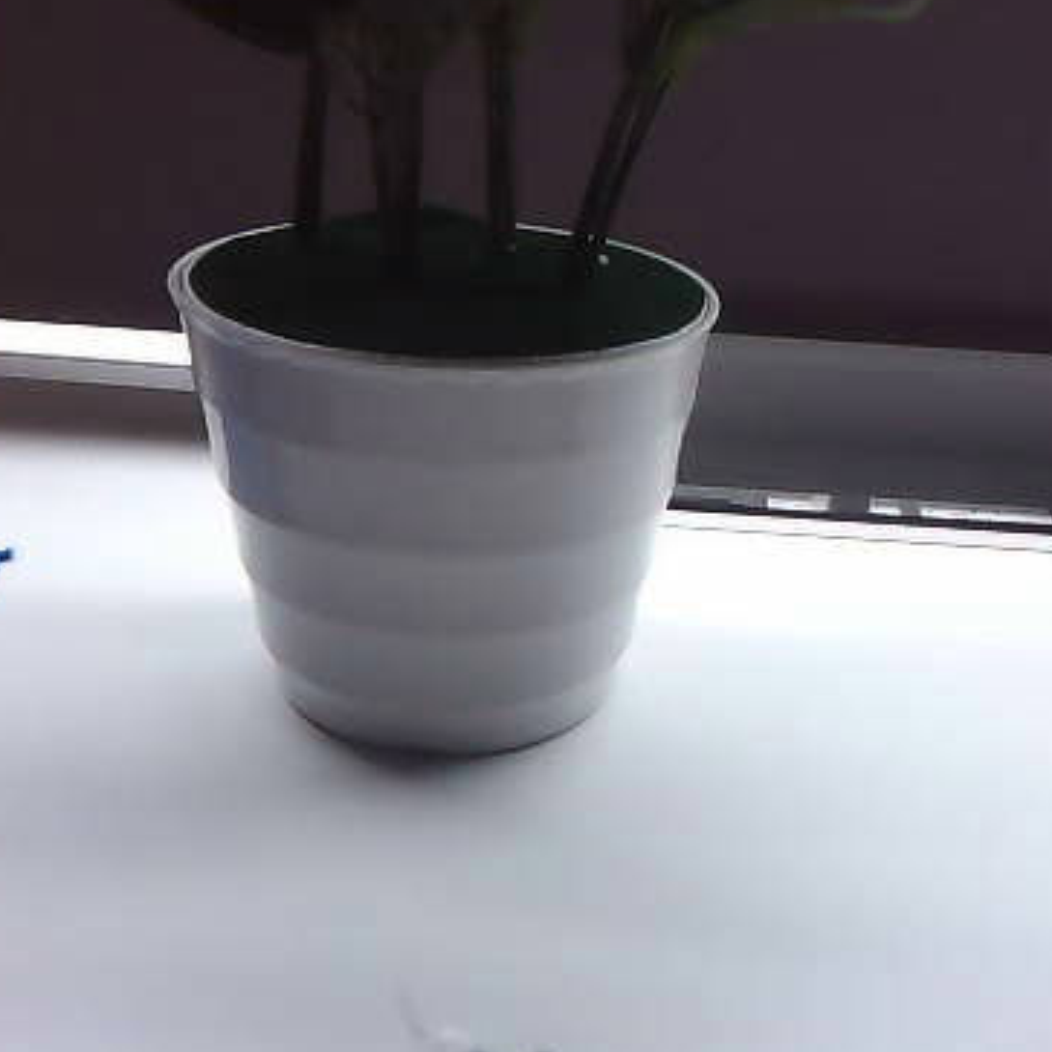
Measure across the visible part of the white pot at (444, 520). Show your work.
Real span ≈ 12.5 cm
Opposite edges: (228, 490), (663, 510)
Span in the image = √((663 − 228)² + (510 − 490)²) = 435 px
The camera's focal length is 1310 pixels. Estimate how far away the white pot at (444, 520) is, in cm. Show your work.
Distance from the camera = focal length × real span ÷ span in the image = 1310 × 12.5 ÷ 435 = 37.6 cm
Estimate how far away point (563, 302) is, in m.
0.407
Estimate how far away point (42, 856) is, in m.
0.345
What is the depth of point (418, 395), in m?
0.328
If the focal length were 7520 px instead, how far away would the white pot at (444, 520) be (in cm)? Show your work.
Distance from the camera = focal length × real span ÷ span in the image = 7520 × 12.5 ÷ 435 = 216.1 cm
